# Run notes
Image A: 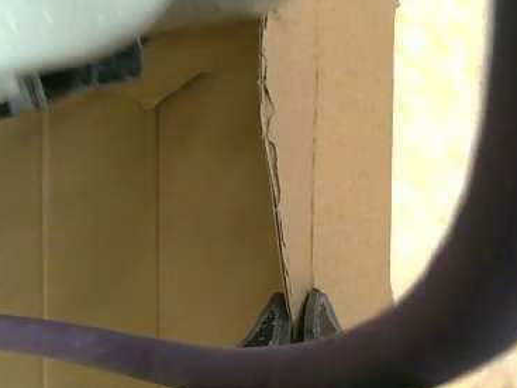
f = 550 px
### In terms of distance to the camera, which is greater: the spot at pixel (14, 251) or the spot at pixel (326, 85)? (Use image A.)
the spot at pixel (14, 251)

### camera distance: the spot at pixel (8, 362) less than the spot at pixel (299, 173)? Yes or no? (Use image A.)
no

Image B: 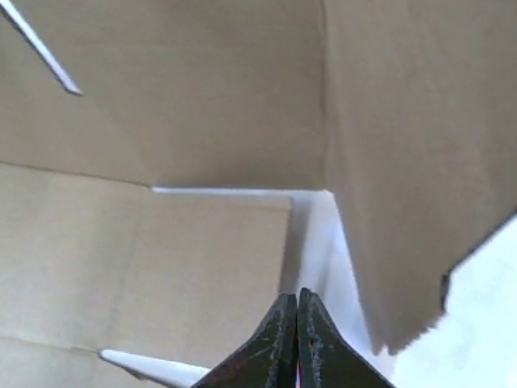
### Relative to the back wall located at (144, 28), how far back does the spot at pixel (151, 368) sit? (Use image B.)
approx. 0.058 m

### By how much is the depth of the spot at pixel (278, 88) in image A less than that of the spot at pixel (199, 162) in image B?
0.052 m

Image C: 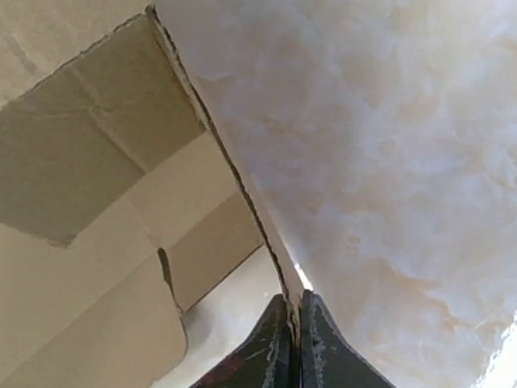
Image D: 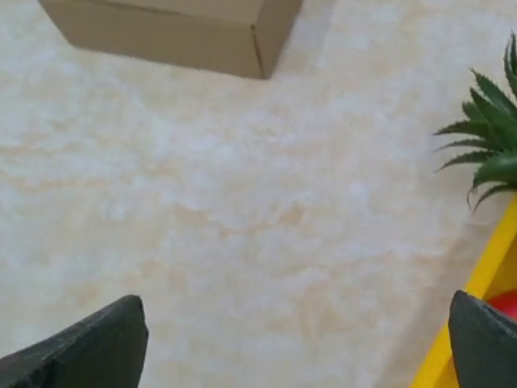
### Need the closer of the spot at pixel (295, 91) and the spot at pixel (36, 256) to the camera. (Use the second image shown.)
the spot at pixel (295, 91)

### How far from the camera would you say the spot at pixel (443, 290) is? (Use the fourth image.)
approx. 0.370 m

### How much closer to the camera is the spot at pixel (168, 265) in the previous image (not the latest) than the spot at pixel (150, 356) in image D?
0.078 m

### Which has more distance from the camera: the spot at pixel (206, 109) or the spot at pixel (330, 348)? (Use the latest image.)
the spot at pixel (206, 109)

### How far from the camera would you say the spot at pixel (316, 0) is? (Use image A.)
approx. 0.142 m

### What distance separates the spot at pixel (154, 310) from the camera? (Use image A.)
approx. 0.306 m

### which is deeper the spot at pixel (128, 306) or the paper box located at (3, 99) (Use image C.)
the spot at pixel (128, 306)

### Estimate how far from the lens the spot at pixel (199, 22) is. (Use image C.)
approx. 0.306 m

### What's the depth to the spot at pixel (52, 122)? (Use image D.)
approx. 0.486 m

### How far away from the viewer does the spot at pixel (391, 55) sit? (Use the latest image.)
approx. 0.463 m

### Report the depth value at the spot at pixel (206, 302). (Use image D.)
approx. 0.394 m

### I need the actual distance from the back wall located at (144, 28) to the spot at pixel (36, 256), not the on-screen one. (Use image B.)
approx. 0.112 m

